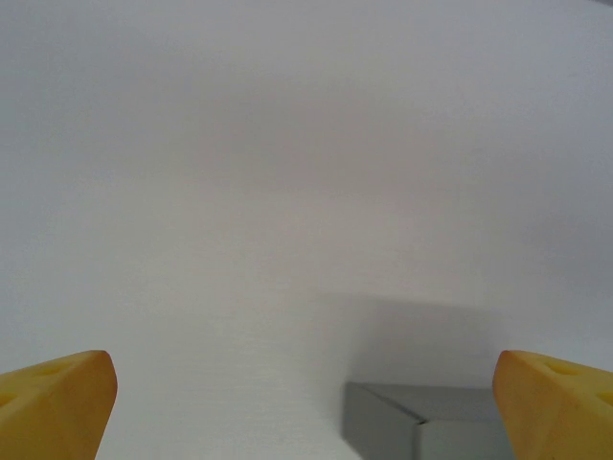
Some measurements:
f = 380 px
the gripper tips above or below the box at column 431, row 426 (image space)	above
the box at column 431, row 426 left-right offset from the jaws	5.8 centimetres to the right
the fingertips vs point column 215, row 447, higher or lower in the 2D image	higher
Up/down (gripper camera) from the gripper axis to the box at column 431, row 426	down
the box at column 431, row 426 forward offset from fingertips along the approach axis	5.0 centimetres
